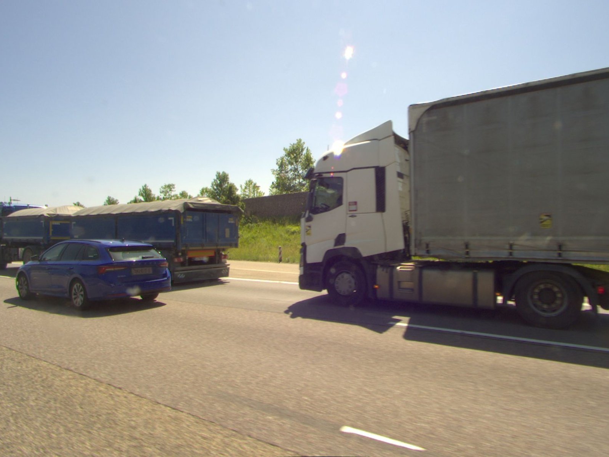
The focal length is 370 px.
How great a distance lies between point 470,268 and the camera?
684 centimetres

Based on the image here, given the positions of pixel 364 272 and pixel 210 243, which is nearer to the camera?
pixel 364 272

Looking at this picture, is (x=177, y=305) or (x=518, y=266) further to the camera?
(x=177, y=305)

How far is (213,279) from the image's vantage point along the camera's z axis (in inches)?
543

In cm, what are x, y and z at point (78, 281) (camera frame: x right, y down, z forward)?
(-479, 108, 815)

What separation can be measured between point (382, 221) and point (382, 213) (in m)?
0.17

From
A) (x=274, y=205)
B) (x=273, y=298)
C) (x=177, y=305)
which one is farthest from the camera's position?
(x=274, y=205)

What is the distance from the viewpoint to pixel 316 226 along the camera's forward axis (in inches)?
336

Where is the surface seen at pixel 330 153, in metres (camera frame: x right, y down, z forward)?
(0.59, -1.65, 8.54)

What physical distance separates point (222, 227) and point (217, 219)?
372mm

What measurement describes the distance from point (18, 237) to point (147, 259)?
47.1 feet

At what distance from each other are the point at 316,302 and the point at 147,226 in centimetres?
688

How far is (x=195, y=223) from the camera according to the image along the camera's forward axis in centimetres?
1205

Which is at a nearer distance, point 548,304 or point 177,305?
point 548,304

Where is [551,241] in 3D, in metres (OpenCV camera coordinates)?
(4.05, 0.20, 5.95)

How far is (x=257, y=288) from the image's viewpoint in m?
11.2

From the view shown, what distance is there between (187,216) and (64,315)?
16.0 feet

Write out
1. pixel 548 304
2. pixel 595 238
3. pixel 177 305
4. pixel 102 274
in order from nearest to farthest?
pixel 595 238, pixel 548 304, pixel 102 274, pixel 177 305

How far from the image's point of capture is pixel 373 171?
25.6ft

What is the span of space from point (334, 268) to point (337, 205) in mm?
1344

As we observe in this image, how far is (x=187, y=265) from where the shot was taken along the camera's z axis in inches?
484

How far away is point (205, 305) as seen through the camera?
8512 mm

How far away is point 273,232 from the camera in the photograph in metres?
34.0
